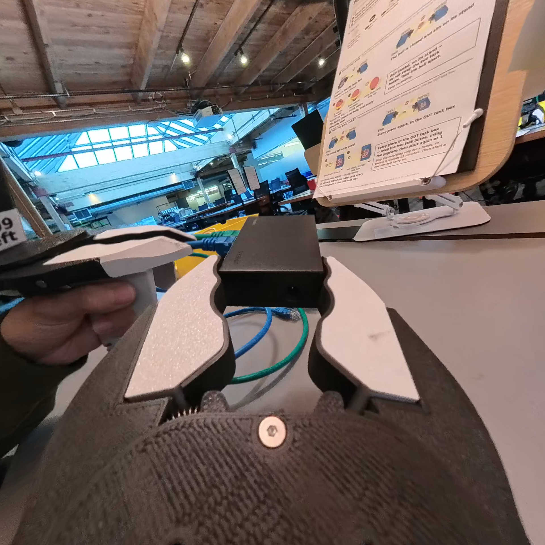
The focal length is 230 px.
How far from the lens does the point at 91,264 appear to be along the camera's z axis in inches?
5.70

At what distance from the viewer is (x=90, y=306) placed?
0.542ft

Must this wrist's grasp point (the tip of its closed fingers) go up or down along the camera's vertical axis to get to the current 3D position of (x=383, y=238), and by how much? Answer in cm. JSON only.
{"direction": "up", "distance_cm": 6.1}

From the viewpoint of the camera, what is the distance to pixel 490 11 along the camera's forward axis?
28.7 centimetres

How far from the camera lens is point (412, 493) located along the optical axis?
4.2cm

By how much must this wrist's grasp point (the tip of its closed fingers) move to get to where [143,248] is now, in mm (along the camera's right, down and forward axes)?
(-87, -8, 10)

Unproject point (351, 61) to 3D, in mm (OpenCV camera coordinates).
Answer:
(166, -445, 482)

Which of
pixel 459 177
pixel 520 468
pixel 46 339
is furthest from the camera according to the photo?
pixel 459 177

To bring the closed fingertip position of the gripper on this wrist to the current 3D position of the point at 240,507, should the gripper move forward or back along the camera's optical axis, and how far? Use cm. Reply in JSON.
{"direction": "back", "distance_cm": 10.4}

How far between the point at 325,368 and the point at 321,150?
57.3 centimetres

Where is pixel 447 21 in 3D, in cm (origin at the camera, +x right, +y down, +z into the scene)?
(25.1, -36.0, 32.7)

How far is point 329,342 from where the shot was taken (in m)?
0.076

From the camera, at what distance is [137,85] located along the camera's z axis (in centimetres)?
405.5

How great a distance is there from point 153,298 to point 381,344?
0.160 meters

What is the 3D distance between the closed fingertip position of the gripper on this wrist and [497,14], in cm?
43.8

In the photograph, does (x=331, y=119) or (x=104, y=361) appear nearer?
(x=104, y=361)

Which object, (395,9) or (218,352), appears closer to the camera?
(218,352)

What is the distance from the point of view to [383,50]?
0.416 metres

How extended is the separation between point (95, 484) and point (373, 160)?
0.493m

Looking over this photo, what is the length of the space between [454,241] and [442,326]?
8.42 inches

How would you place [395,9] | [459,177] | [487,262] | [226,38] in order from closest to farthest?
[487,262], [459,177], [395,9], [226,38]

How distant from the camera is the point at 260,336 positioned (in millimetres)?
250

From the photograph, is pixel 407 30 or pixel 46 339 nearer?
pixel 46 339

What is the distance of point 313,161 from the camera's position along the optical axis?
206.6cm

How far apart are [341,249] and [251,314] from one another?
251mm

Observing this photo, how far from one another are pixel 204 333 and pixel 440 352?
0.200 meters

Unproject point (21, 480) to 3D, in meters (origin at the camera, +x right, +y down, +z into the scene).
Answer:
(-0.221, 0.184, 0.201)
